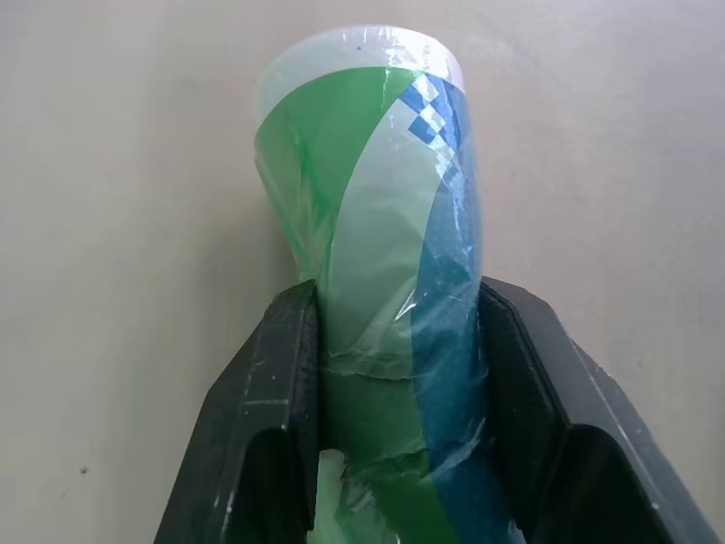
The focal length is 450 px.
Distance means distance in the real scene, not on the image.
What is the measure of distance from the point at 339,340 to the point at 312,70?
5.2cm

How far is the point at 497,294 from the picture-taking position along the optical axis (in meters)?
0.074

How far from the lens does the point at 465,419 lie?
0.068 m

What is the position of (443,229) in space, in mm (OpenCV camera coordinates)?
(13, -7, 73)

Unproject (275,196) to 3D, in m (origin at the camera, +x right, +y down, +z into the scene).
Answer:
(-0.019, -0.017, 0.099)

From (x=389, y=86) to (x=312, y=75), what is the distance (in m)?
0.016

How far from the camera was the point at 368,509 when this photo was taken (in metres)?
0.068

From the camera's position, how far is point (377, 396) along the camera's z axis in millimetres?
68

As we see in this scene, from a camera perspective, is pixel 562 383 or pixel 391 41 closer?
pixel 562 383

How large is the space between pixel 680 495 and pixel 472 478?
0.026 m

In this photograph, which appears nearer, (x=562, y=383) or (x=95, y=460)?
(x=562, y=383)

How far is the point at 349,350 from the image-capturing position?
71 mm

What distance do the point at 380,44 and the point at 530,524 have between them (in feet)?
0.277

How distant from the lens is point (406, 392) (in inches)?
2.63

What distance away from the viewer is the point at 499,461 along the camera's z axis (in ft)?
0.226

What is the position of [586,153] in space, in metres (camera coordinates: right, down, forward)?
(0.067, -0.036, 0.132)

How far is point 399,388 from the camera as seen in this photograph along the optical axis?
67 millimetres

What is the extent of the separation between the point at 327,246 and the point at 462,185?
2.6 cm

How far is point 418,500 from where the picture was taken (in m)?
0.064
